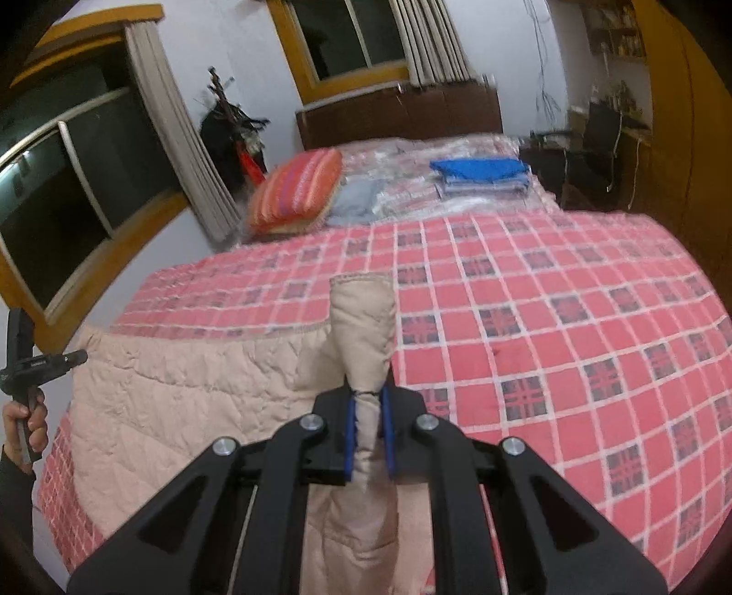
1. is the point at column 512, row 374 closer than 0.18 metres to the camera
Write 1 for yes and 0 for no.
0
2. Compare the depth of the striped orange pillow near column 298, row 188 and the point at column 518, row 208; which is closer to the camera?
the point at column 518, row 208
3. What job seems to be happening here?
A pale quilted cloth on the bed is being handled, possibly to fold or spread it.
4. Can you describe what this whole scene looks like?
This is a bedroom with a large bed covered in a red and white checked sheet, with a pale quilted cloth bunched up in the foreground. Folded items and bedding sit at the far end, near windows with yellowish frames and grey curtains. Black gripper jaws reach in from the bottom, and a hand holding another black device shows at the left edge.
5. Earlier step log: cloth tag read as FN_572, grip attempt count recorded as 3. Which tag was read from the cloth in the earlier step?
The tag was read as FN_572.
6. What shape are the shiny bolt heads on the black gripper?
They are round.
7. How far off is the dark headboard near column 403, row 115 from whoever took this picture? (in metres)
approximately 2.01 metres
